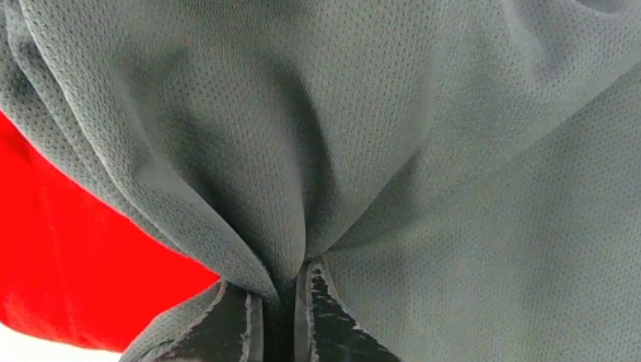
depth margin the spot at pixel (x=523, y=210) over the spot at pixel (x=204, y=109) (inches) = 2
depth margin the spot at pixel (x=28, y=322) over the spot at pixel (x=307, y=219) (inches) = 7
depth to the spot at pixel (x=532, y=187) (inches) = 6
lens-to-spot at pixel (x=625, y=68) distance (inches) = 6
the spot at pixel (x=587, y=55) camera distance (inches) = 6
